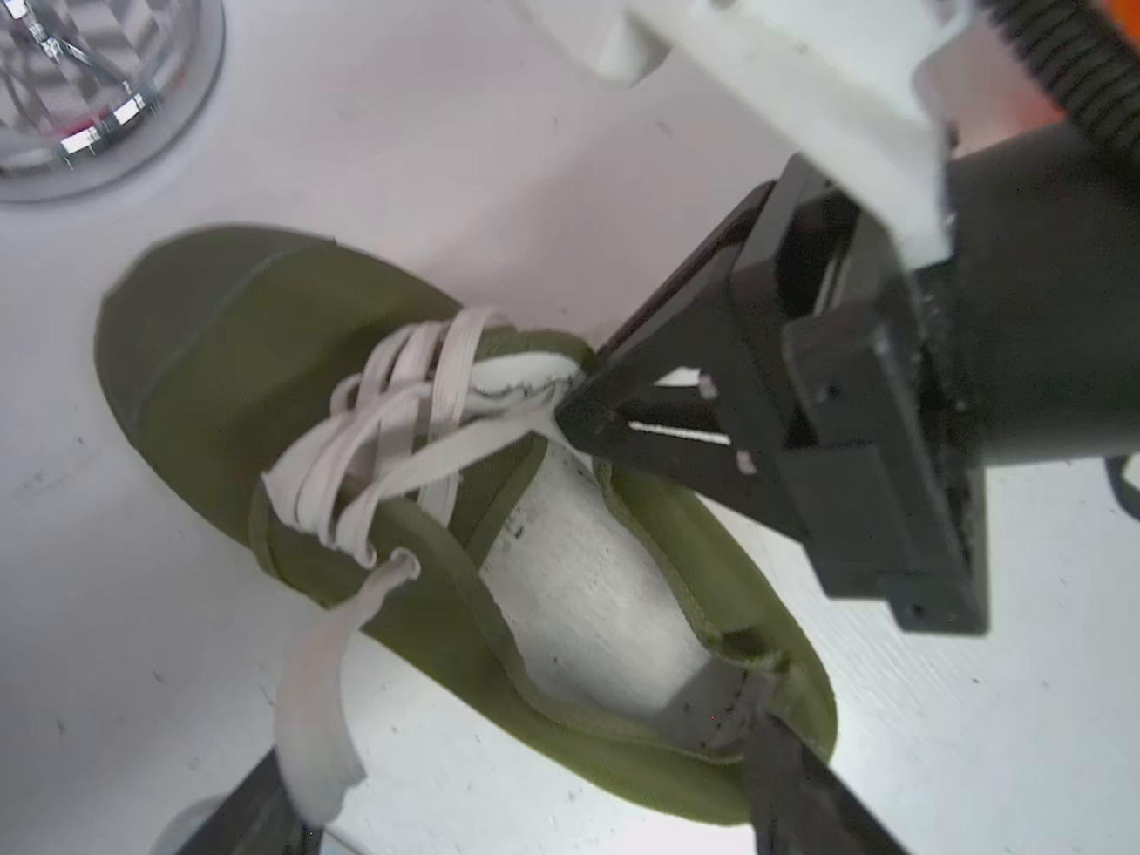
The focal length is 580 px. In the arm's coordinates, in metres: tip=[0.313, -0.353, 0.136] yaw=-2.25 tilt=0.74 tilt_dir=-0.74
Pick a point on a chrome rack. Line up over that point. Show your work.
Chrome rack: at (21, 22)
Spot straight below the gripper: (474, 636)
Error right in the picture ≈ -0.186 m
Error up in the picture ≈ 0.220 m
Picture right, in the arm's axes = (cos(yaw), sin(yaw)) = (cos(-2.25), sin(-2.25)) = (-0.628, -0.778)
Picture up, in the arm's axes = (-sin(yaw), cos(yaw)) = (0.778, -0.628)
Move = error right × picture right + error up × picture up = -0.186 × (-0.628, -0.778) + 0.220 × (0.778, -0.628) = (0.288, 0.007) m
Goal = tip + move = (0.313, -0.353) + (0.288, 0.007) = (0.601, -0.346) m
Length of the move = √(0.288² + 0.007²) = 0.288 m
Already lined up (within 0.02 m)? 0.288 ≥ 0.02, so no
